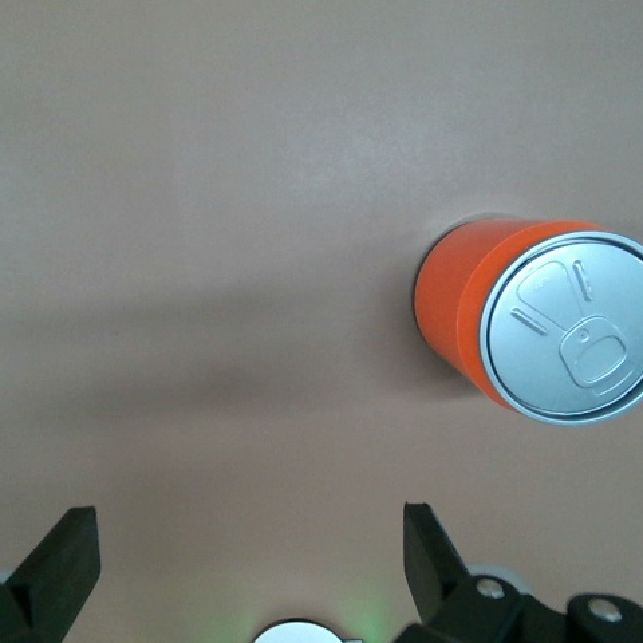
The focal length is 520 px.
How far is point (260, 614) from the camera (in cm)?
71.8
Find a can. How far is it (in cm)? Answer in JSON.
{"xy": [555, 314], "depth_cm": 42.3}
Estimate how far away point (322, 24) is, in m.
0.561
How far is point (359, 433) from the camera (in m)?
0.659
